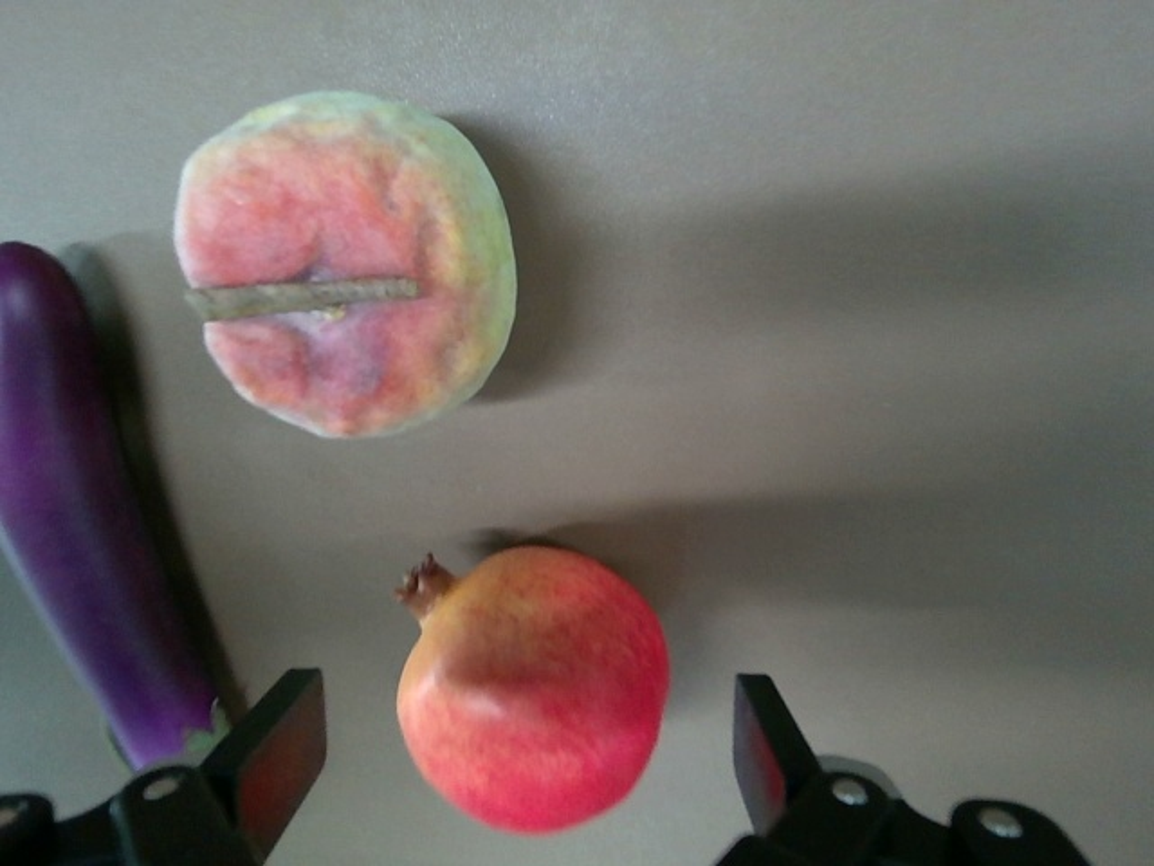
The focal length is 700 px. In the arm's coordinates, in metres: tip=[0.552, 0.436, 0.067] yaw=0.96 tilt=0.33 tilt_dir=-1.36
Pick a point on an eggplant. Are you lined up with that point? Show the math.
Eggplant: at (80, 489)
Going straight down, the gripper lands at: (543, 670)
Error right in the picture ≈ -0.171 m
Error up in the picture ≈ 0.016 m
Picture right, in the arm's axes = (cos(yaw), sin(yaw)) = (cos(0.96), sin(0.96)) = (0.574, 0.819)
Picture up, in the arm's axes = (-sin(yaw), cos(yaw)) = (-0.819, 0.574)
Move = error right * picture right + error up * picture up = -0.171 * (0.574, 0.819) + 0.016 * (-0.819, 0.574) = (-0.111, -0.131) m
New position = tip + move = (0.552, 0.436) + (-0.111, -0.131) = (0.441, 0.305) m
Length of the move = sqrt((-0.111)^2 + (-0.131)^2) = 0.172 m
Lined up (within 0.02 m)? 0.172 >= 0.02, so no
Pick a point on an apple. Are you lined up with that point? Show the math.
Apple: at (534, 706)
Going straight down, the gripper lands at: (543, 670)
Error right in the picture ≈ -0.001 m
Error up in the picture ≈ -0.007 m
Picture right, in the arm's axes = (cos(yaw), sin(yaw)) = (cos(0.96), sin(0.96)) = (0.574, 0.819)
Picture up, in the arm's axes = (-sin(yaw), cos(yaw)) = (-0.819, 0.574)
Move = error right * picture right + error up * picture up = -0.001 * (0.574, 0.819) + (-0.007) * (-0.819, 0.574) = (0.005, -0.005) m
New position = tip + move = (0.552, 0.436) + (0.005, -0.005) = (0.557, 0.431) m
Length of the move = sqrt(0.005^2 + (-0.005)^2) = 0.007 m
Lined up (within 0.02 m)? 0.007 < 0.02, so yes
